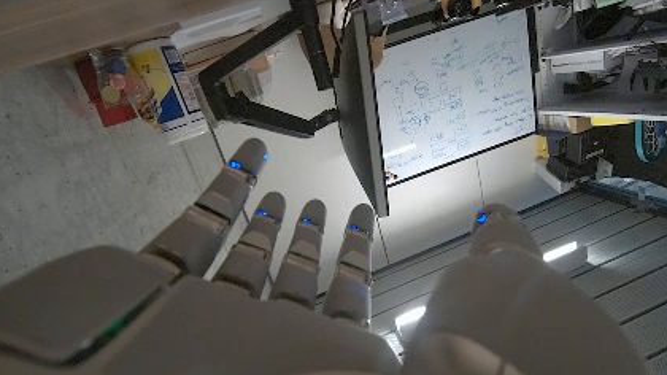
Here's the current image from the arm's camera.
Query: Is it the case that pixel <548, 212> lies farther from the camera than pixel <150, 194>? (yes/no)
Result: yes
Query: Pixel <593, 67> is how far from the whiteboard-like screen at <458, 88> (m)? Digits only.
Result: 0.80
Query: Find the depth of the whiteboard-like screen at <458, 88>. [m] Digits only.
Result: 2.21
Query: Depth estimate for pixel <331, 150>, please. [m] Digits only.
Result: 2.44
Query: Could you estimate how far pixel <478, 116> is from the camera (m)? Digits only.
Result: 2.27
